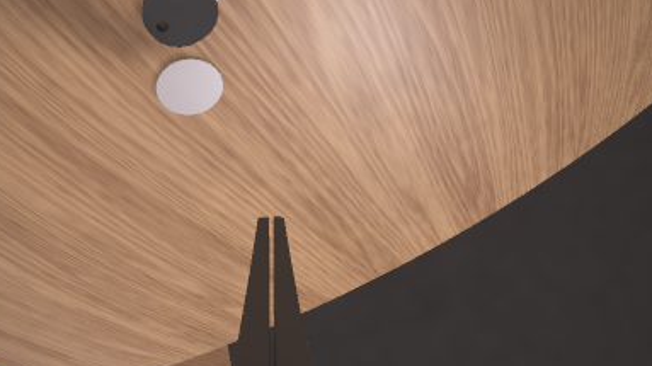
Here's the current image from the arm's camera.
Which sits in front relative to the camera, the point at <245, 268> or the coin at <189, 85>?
The coin at <189, 85>
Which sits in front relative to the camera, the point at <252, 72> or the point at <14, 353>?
The point at <252, 72>
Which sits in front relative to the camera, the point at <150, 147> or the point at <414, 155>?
The point at <150, 147>
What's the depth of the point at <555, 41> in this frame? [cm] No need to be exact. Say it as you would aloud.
Eighteen centimetres
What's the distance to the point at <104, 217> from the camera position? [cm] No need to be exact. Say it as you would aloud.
Eighteen centimetres
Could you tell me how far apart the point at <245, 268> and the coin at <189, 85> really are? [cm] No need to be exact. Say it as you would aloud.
Thirteen centimetres
